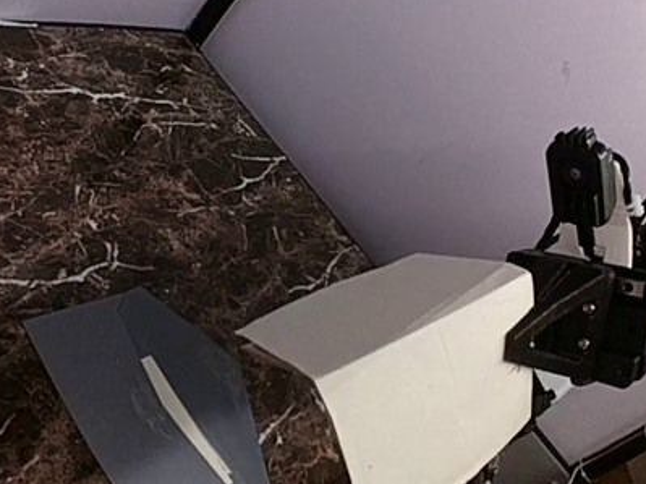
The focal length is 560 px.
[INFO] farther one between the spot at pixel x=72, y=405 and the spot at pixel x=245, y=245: the spot at pixel x=245, y=245
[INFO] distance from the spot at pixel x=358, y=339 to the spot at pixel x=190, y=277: 36.0 centimetres
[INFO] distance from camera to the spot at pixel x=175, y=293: 53.9 centimetres
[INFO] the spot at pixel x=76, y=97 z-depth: 61.5 centimetres
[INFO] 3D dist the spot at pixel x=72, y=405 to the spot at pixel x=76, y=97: 39.0 centimetres
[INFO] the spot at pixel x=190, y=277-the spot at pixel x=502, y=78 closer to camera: the spot at pixel x=190, y=277
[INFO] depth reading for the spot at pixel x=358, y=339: 24.0 centimetres
